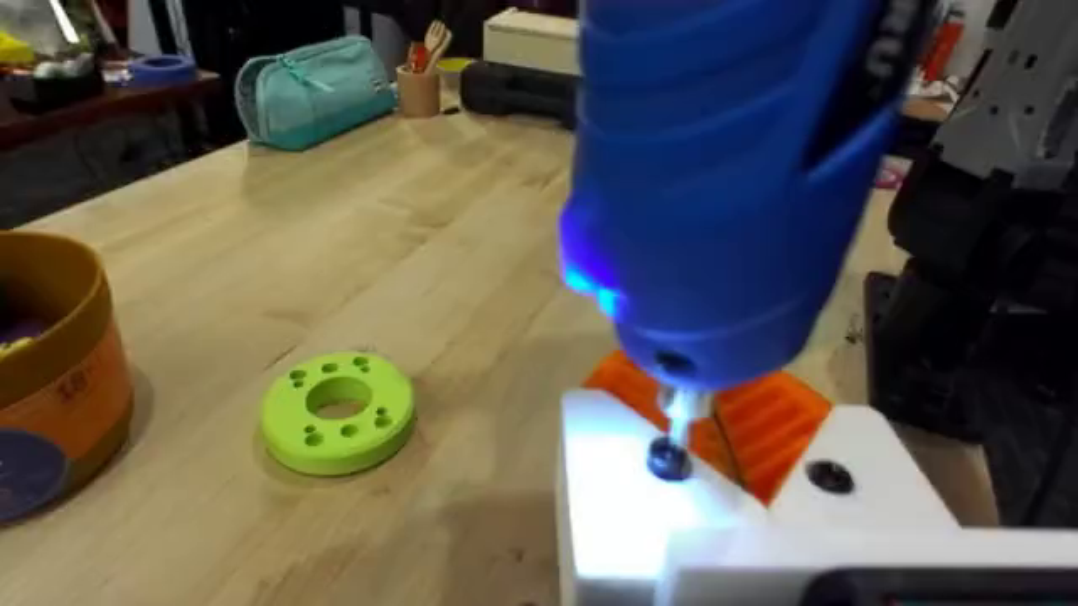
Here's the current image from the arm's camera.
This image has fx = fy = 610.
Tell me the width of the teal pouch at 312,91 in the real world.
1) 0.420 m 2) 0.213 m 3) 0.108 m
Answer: 3) 0.108 m
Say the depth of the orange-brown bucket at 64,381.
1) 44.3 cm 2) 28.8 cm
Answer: 2) 28.8 cm
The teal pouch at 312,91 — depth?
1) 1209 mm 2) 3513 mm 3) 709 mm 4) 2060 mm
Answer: 3) 709 mm
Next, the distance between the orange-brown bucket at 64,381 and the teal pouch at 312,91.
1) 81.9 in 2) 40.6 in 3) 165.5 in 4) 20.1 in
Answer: 4) 20.1 in
